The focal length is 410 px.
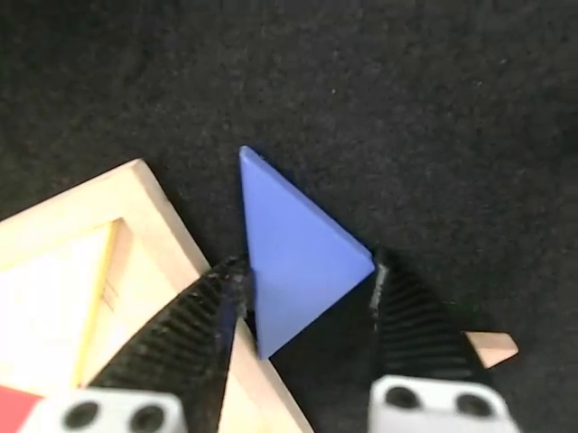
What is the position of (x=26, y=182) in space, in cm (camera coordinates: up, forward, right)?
(0.7, 11.0, -6.9)

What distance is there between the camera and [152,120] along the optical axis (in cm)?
10.4

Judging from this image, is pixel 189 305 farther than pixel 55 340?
No

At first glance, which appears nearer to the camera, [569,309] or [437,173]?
[437,173]

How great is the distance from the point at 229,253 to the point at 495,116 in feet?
0.266

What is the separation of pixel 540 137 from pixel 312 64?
0.064 meters

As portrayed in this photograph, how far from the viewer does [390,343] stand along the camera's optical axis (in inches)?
3.56

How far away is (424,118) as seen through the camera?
10.7 centimetres

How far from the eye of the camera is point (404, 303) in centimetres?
10.3

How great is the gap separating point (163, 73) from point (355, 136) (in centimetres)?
5.0

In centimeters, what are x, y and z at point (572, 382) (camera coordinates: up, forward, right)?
(-6.3, 14.9, 10.5)

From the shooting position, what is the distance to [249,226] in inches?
4.43

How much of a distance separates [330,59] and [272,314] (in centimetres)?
7.3

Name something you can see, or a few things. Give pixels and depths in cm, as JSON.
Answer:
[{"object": "dark blue triangle", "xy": [294, 253], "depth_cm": 11.5}]

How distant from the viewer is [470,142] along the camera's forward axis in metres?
0.110

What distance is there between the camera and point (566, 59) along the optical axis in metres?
0.101

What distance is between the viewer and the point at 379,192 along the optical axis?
0.115 m

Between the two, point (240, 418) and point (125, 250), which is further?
point (240, 418)
